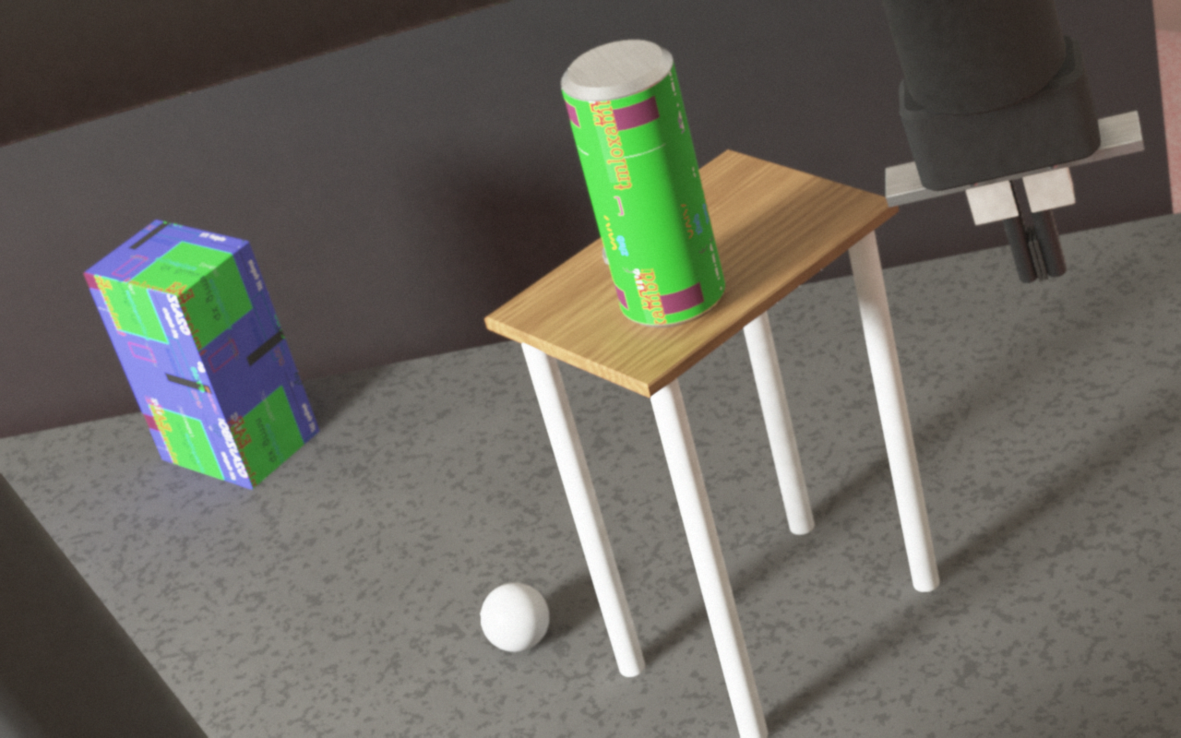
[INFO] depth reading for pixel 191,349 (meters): 1.43
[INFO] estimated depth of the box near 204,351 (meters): 1.43
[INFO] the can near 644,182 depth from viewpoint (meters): 1.02
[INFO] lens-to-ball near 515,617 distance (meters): 1.27
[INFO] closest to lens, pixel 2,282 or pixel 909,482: pixel 909,482
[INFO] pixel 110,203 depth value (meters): 1.76
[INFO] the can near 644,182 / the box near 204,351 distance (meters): 0.50
